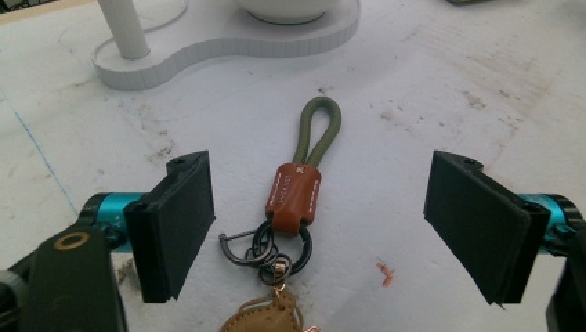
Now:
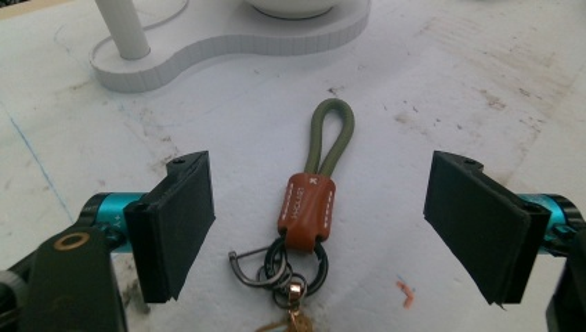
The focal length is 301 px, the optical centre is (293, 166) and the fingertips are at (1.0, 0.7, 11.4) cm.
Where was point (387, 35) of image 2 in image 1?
[376, 40]
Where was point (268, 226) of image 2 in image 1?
[257, 212]
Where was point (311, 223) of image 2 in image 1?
[297, 208]
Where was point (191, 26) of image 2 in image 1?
[189, 30]
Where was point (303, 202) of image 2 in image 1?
[290, 189]
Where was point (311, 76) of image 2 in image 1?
[302, 77]
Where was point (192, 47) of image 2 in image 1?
[189, 49]
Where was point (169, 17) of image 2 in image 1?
[168, 21]
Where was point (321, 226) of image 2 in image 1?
[306, 210]
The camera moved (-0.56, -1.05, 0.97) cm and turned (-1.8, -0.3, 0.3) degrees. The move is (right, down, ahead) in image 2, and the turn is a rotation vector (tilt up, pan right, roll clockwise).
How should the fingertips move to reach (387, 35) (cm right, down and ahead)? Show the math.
In image 1: (376, 40)
Lens distortion: small
With the camera's turn undone = (376, 40) rotated by (1.8, 0.3, -0.3) degrees = (378, 28)
Disparity in x = 378 - 387 = -9 px, too small to triangulate
Estimated depth ~ 26.6 cm
Right of the camera = (x - centre x) * depth / focal length = (387 - 293) * 26.6 / 301 = 8.3 cm
Down from the camera = (y - centre y) * depth / focal length = (35 - 166) * 26.6 / 301 = -11.6 cm
Offset = (right, down, depth) - fingertips = (8.3, -11.6, 26.6) - (1.0, 0.7, 11.4) = (7.3, -12.3, 15.2) cm
Would closing now pinch that exact spot? no
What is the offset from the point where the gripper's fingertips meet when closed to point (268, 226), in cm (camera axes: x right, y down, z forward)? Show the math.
In image 1: (257, 212)
Lens distortion: small
With the camera's turn undone = (257, 212) rotated by (1.8, 0.3, -0.3) degrees = (259, 203)
Disparity in y = 203 - 226 = -23 px
Pixels from centre = 203 - 166 = 37 px
Depth = (focal length * move down - pixels from centre * move ahead) / disparity = (301 * (-1.05) - 37 * 0.97) / (-23) = (-316.05 - 35.89) / (-23) = -351.94 / (-23) = 15.3 cm
Right of the camera = (x - centre x) * depth / focal length = (268 - 293) * 15.3 / 301 = -1.3 cm
Down from the camera = (y - centre y) * depth / focal length = (226 - 166) * 15.3 / 301 = 3.0 cm
Offset = (right, down, depth) - fingertips = (-1.3, 3.0, 15.3) - (1.0, 0.7, 11.4) = (-2.3, 2.3, 3.9) cm
Would closing now pinch that exact spot? no
